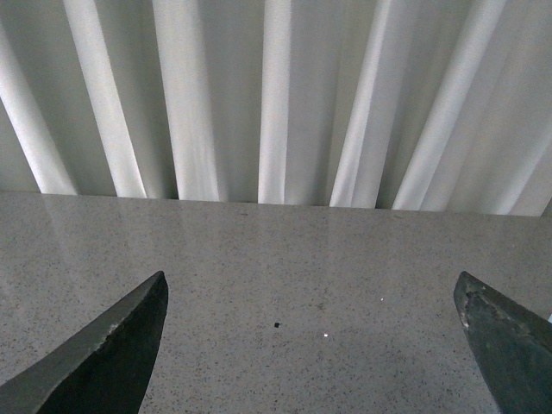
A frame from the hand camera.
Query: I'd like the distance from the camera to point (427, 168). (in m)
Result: 0.599 m
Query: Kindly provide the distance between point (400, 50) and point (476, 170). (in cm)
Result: 28.1 cm
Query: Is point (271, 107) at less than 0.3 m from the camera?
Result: no
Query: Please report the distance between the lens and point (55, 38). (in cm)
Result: 53.4 cm
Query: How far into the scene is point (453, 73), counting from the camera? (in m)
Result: 0.502 m
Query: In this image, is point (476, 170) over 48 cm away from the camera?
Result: yes
